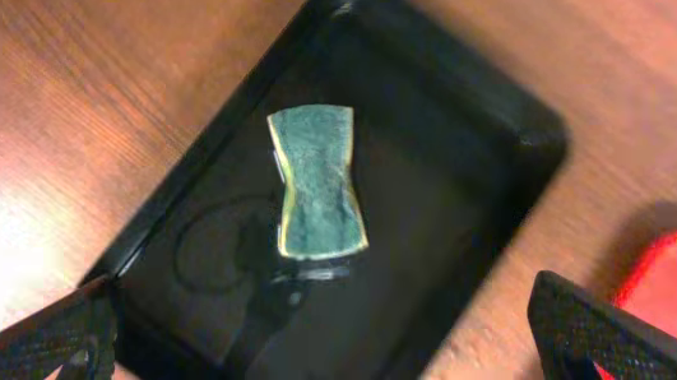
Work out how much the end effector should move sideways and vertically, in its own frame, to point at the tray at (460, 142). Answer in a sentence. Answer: The alignment correction needed for the tray at (460, 142) in the gripper's frame is 9.3 cm right and 5.0 cm down.
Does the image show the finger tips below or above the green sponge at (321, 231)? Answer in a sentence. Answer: The finger tips appear below the green sponge at (321, 231) in the image.
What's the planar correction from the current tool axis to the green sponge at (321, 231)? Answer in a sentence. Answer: The alignment correction needed for the green sponge at (321, 231) in the gripper frame is 0.4 cm left and 8.2 cm down.
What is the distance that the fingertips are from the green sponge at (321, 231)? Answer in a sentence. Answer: Distance from the claw tips to the green sponge is estimated at 15.7 cm.
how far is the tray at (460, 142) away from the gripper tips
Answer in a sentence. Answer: The tray lies roughly 22.1 cm from the fingertips.
